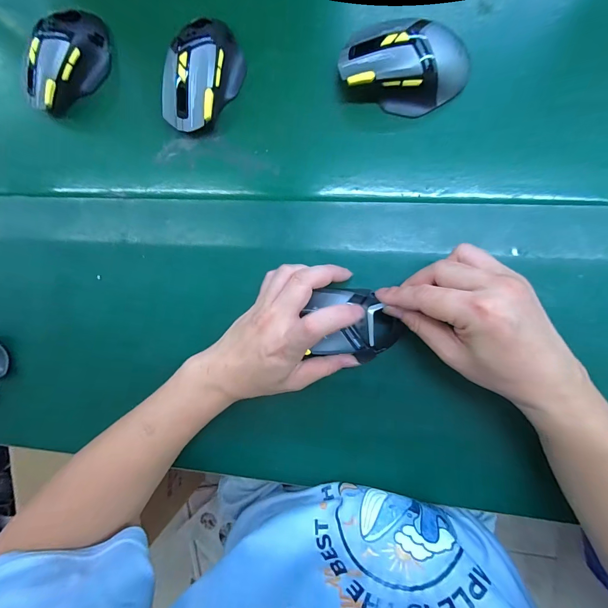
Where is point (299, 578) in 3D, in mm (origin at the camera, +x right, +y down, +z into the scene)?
(-4, 216, 242)

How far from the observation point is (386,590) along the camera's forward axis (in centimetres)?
23.9

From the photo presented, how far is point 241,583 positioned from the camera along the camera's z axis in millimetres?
241

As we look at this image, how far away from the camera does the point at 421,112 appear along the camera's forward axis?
30.5 centimetres

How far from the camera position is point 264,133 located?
0.332 meters

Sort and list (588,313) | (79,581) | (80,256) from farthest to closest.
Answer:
(80,256) → (588,313) → (79,581)

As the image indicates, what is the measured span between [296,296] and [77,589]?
0.879ft

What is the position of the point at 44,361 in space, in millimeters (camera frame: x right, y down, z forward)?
(-307, 68, 364)

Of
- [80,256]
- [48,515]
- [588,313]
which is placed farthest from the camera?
[80,256]

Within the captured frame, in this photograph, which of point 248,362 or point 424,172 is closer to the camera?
point 248,362

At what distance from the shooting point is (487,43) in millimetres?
304

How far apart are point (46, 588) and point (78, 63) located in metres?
0.480

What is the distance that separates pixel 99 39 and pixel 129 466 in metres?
0.442

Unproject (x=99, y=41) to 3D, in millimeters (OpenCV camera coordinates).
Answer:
(-224, -287, 336)

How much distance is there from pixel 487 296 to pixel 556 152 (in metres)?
0.206

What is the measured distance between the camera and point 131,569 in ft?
0.829

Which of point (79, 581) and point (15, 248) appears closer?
point (79, 581)

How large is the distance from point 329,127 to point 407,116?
3.10 inches

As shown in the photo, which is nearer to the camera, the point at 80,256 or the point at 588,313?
the point at 588,313

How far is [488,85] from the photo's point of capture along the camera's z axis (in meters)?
0.304

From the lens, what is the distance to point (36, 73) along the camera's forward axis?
1.068 feet

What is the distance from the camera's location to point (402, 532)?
10.34 inches

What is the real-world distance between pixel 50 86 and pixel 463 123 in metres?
0.426
